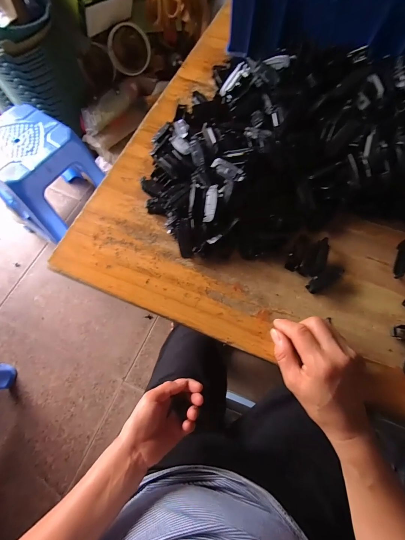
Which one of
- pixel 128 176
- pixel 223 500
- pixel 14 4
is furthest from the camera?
pixel 14 4

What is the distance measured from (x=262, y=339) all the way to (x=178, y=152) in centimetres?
27.8

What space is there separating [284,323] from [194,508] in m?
0.228

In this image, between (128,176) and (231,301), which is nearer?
(231,301)

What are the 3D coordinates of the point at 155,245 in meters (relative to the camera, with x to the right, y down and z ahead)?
(-0.063, -0.033, 0.351)

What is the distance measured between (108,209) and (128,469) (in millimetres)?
325

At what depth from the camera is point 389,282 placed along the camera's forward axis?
0.337 meters

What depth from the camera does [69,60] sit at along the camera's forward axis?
1023mm

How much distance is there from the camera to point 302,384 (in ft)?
0.873

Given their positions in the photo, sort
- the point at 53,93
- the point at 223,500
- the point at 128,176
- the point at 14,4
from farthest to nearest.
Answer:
the point at 53,93, the point at 14,4, the point at 128,176, the point at 223,500

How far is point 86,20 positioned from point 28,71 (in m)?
0.304

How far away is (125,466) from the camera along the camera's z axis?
296 mm

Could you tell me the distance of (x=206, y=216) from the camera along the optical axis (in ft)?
1.051

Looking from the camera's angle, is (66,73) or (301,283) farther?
(66,73)

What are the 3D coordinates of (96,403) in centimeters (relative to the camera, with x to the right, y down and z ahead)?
(-38.3, 48.2, 94.6)

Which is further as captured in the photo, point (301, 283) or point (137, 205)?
point (137, 205)

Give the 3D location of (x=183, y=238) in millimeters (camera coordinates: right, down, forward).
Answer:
(-23, -39, 326)

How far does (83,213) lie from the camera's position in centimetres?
36.7

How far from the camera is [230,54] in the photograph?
483mm

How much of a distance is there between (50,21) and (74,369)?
1.233 m

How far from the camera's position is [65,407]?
942 millimetres

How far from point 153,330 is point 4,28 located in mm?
1107

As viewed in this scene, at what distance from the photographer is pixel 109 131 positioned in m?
1.128
